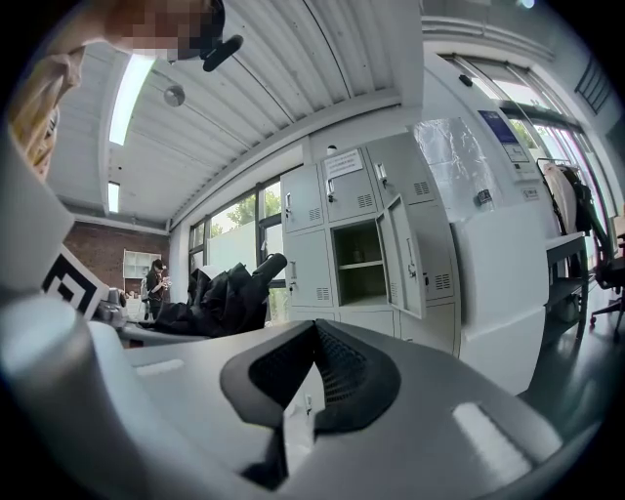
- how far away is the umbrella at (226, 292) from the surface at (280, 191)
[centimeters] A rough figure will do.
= 92
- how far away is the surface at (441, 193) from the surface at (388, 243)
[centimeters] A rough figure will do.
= 39
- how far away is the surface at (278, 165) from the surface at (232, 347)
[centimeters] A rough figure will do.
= 212
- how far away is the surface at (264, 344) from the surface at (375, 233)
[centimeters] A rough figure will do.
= 108
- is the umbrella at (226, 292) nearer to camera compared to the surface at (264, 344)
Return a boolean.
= False
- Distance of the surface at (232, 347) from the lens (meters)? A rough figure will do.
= 0.06
